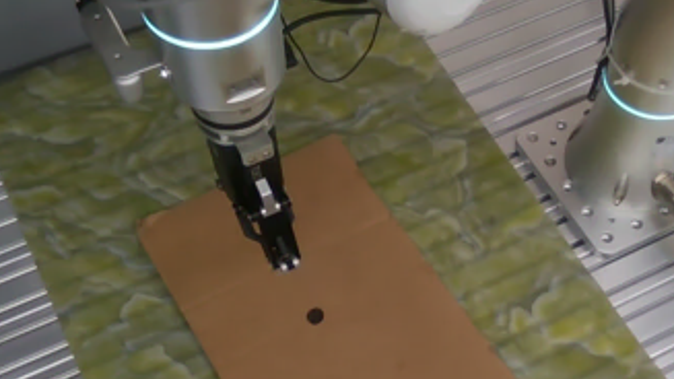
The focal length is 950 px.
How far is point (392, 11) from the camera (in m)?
0.643
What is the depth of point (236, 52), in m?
0.699
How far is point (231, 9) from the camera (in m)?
0.660
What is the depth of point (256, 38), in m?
0.698
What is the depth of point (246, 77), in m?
0.721
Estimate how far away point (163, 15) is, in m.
0.662
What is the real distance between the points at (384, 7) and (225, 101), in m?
0.160
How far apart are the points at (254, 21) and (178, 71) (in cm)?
7.5
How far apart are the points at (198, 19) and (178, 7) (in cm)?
1.6
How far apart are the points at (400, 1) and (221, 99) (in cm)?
18.0
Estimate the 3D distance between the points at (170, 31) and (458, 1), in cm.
20.6
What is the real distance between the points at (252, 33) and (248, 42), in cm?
0.8
